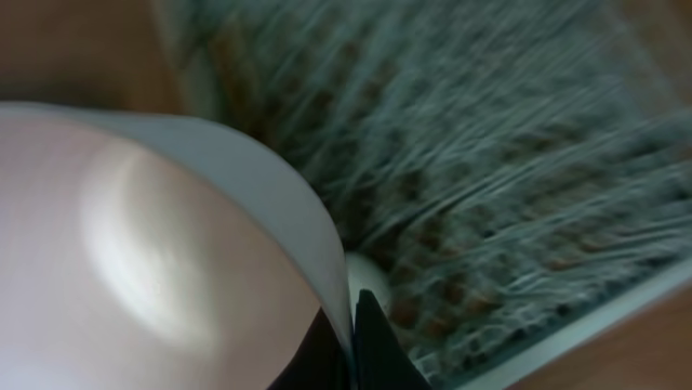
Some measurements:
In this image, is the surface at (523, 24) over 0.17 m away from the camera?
yes
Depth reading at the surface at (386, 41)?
0.399 m
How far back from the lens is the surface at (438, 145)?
0.377 m
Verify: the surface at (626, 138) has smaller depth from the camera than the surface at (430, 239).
no
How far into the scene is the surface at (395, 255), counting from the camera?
0.347 m
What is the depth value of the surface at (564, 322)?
0.342 m
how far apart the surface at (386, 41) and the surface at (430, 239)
0.227 m
